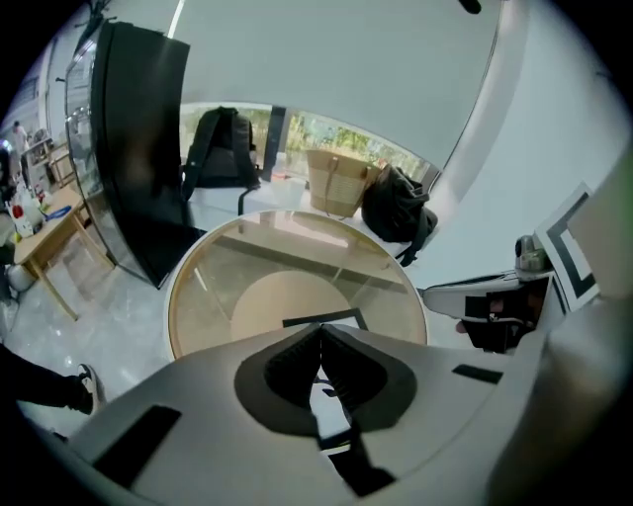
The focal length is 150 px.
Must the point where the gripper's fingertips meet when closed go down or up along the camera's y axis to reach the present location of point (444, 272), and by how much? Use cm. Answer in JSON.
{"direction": "down", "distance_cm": 7.3}

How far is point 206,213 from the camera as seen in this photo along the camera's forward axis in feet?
2.229

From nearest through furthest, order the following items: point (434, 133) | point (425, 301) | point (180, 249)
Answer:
1. point (425, 301)
2. point (434, 133)
3. point (180, 249)

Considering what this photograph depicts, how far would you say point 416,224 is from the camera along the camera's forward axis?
22.67 inches

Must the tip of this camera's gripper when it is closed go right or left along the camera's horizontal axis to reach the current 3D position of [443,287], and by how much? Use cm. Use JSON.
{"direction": "right", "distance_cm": 10.9}

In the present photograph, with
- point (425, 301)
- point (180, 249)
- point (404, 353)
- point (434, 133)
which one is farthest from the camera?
point (180, 249)

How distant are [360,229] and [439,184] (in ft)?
1.753

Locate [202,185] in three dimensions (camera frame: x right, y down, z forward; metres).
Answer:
(-0.528, -0.302, 0.543)

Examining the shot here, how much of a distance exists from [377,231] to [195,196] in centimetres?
91.7

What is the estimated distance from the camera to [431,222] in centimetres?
59.9

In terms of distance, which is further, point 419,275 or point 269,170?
point 419,275

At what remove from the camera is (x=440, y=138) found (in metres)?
0.507

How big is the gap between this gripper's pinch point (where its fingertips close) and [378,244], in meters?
0.448

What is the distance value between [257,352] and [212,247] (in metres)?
0.360

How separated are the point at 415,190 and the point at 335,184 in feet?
1.299

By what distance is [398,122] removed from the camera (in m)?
0.500

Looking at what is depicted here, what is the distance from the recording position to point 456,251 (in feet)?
2.043

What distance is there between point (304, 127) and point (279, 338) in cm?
119.4

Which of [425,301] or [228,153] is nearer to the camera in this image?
[425,301]

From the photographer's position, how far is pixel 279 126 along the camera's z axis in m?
0.590

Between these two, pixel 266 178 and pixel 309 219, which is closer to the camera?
pixel 309 219

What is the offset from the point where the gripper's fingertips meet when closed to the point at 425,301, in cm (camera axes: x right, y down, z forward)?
(10.5, 0.0, 2.4)

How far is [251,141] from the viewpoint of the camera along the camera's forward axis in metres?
0.649

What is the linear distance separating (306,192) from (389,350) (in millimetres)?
780

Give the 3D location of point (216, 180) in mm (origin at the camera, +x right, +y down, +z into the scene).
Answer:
(-458, -319, 552)

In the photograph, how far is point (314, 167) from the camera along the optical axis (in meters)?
0.585

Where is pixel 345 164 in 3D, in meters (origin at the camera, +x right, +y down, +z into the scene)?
(0.109, -0.359, 0.557)
